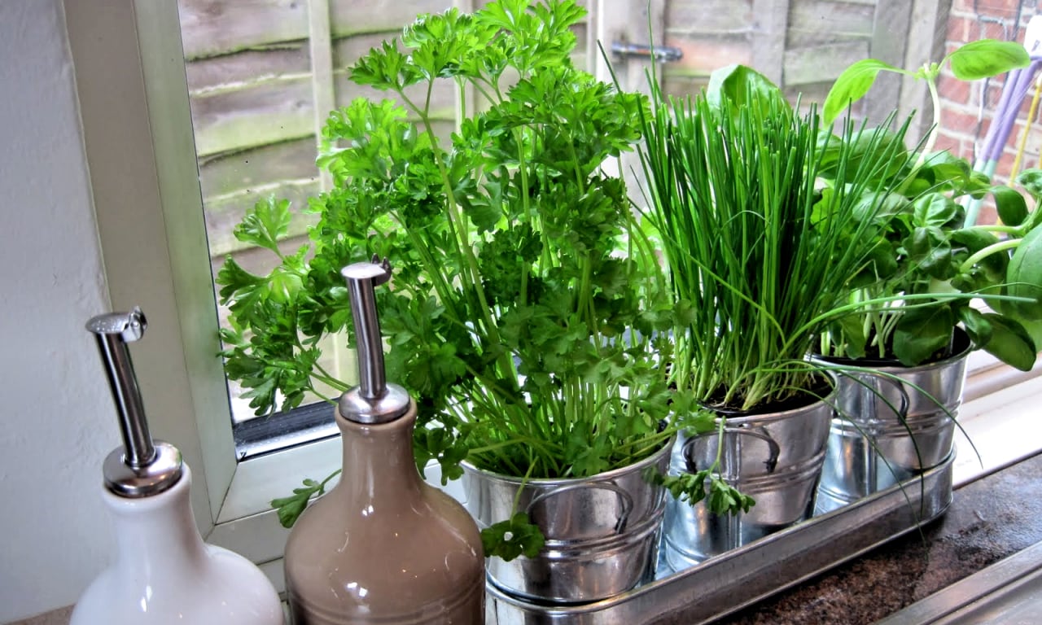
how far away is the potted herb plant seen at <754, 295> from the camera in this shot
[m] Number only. 1.004
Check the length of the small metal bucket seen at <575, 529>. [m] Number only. 0.112
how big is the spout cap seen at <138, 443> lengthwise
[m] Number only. 0.093
